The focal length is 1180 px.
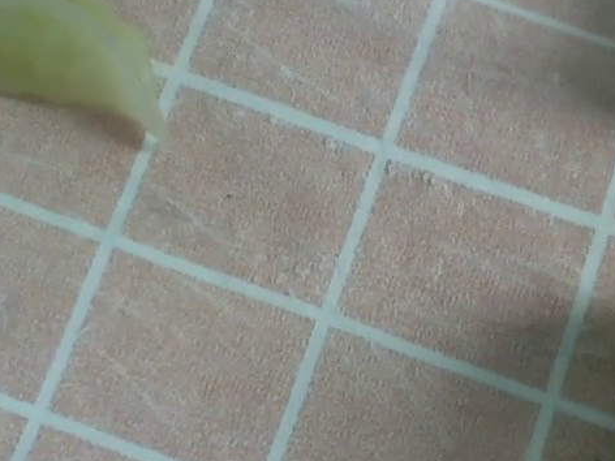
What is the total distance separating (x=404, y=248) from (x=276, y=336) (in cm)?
3.4

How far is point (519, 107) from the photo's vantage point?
272mm

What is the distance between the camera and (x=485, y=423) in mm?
250

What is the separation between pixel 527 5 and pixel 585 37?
0.015 meters

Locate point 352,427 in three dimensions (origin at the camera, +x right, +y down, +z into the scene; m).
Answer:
(0.009, 0.041, 0.247)

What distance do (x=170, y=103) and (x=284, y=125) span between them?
2.6cm

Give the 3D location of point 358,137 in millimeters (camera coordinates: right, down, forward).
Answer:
(11, -21, 266)

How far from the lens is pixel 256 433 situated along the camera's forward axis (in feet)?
0.801

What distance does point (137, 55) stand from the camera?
25.9cm

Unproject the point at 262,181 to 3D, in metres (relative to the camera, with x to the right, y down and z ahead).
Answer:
(-0.010, -0.011, 0.260)

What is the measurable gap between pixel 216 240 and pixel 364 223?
0.032 metres

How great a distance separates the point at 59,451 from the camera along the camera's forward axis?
0.781 ft

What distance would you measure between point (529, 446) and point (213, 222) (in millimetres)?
80

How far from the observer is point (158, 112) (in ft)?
0.860

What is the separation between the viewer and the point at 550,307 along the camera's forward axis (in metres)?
0.259

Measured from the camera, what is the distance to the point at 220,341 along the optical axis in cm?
24.9

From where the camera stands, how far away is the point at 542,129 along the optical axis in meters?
0.272
